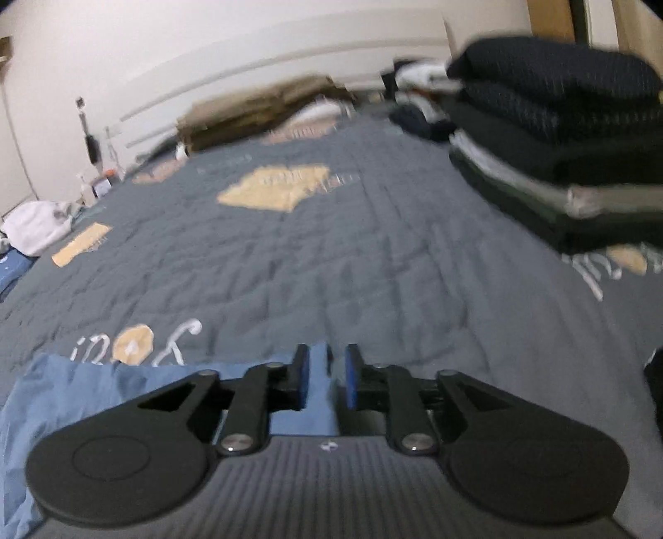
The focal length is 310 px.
I'm wondering how far the surface at [452, 89] is from the surface at [329, 197]. Answer in a sentence. Answer: I get 33.2 cm.
I want to know how far the surface at [312, 48] is from the camera. Answer in a sentence. Answer: The depth is 108.0 cm.
What distance is the surface at [452, 89] from the camera at? Answer in a sentence. Answer: I'd estimate 46.9 cm.
I'm trying to tell which is farther from the camera, the surface at [329, 197] or the surface at [339, 254]. Answer in a sentence. Answer: That would be the surface at [329, 197].
What is the distance between the camera and the surface at [182, 68]? Answer in a sentence. Answer: I'd estimate 109.0 cm.
Along the viewing direction, how far away is the surface at [160, 331]? Tell me briefly. Answer: 27.4 cm, roughly.
The surface at [294, 174] to the surface at [182, 68], how far? Tell me briefly. Answer: Looks like 112.8 cm.
